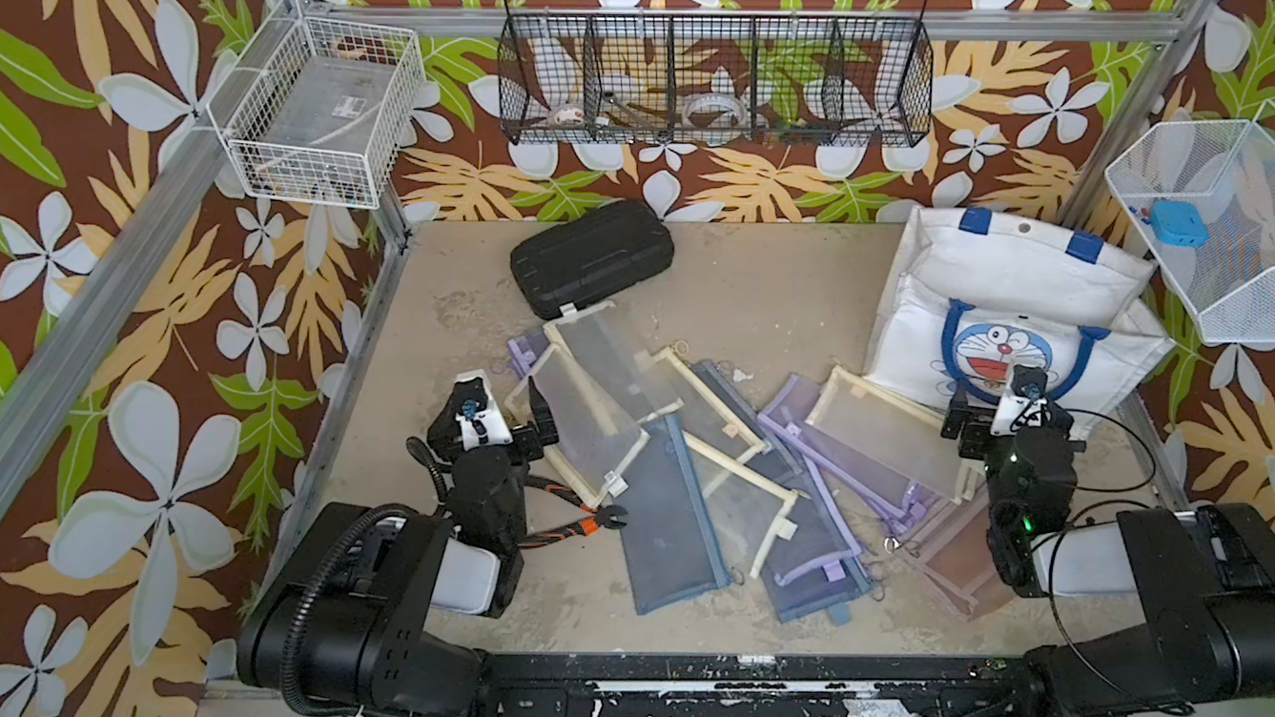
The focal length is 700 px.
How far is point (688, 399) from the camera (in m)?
1.000
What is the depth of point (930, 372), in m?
0.958
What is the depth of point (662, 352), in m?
1.052
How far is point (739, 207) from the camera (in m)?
1.245
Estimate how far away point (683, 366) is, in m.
1.032
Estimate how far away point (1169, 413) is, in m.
1.009
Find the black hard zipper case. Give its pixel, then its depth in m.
(627, 246), 1.128 m
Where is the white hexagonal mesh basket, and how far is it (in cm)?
(1260, 240), 83.5 cm
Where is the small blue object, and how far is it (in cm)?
(1176, 222), 87.3 cm
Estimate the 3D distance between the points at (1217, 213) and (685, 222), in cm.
77.7
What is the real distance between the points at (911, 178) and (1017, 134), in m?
0.175
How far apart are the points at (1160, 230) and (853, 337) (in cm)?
42.6
